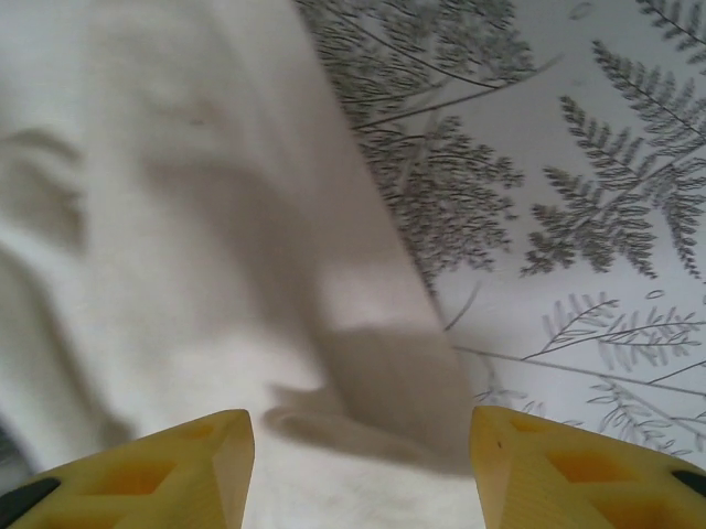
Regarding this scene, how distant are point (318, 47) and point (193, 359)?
10.2 cm

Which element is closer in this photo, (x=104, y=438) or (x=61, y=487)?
(x=61, y=487)

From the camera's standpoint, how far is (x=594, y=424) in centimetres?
13.7

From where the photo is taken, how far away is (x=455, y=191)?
0.132 metres

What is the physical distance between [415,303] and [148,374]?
0.085 metres

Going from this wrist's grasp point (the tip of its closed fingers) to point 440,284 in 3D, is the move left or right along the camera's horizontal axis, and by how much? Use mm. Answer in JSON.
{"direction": "right", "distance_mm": 25}

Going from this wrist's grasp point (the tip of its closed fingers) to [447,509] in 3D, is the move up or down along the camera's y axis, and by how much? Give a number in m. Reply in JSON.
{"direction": "down", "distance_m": 0.042}

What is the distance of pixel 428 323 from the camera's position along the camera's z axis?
136mm

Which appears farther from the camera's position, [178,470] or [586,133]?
[586,133]

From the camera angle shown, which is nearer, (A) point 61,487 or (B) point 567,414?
(A) point 61,487

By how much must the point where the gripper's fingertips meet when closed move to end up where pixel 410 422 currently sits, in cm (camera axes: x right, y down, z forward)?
(1.6, 1.5, 4.5)

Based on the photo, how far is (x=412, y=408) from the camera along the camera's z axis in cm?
13.8

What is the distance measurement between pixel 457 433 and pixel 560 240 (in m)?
0.069

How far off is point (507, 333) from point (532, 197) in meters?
0.043

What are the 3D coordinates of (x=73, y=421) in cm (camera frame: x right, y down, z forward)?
(-9.0, 5.0, 13.5)

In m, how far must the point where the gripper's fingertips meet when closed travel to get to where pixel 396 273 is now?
0.054

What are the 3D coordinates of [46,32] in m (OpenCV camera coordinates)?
(-0.097, -0.073, 0.133)

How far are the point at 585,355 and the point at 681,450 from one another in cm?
4.3

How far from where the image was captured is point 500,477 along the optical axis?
77 mm

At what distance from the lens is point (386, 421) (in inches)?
5.44

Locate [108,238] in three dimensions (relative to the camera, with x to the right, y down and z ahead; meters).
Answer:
(-0.075, -0.008, 0.130)

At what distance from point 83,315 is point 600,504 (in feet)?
0.462

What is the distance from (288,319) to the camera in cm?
13.2

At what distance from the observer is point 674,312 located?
13.2 cm

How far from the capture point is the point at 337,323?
0.450ft
